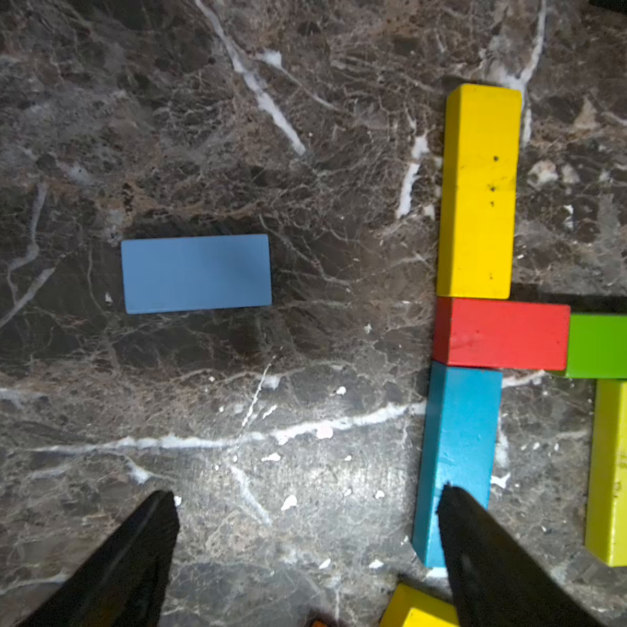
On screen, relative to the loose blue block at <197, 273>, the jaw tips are lower.
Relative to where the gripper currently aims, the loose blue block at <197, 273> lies 0.044 m left and 0.033 m up.
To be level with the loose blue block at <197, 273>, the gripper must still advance 0.075 m.
